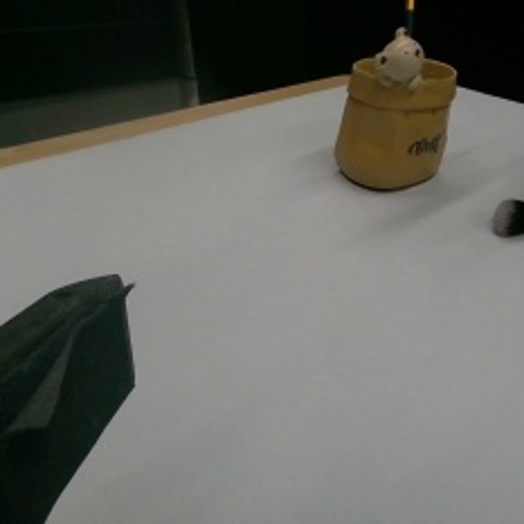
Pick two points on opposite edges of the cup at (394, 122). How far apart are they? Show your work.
Physical size ≈ 7.5 cm
Edge pixels: (344, 112), (446, 133)
Apparent size = sqrt((446 - 344)^2 + (133 - 112)^2) = 104 px
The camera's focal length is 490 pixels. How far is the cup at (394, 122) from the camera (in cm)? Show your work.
Depth = focal length * physical size / apparent size = 490 * 7.5 / 104 = 35.3 cm
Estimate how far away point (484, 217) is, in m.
0.336
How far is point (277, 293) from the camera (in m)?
0.259
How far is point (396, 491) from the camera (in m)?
0.170
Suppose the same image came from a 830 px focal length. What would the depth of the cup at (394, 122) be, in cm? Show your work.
Depth = focal length * physical size / apparent size = 830 * 7.5 / 104 = 59.9 cm
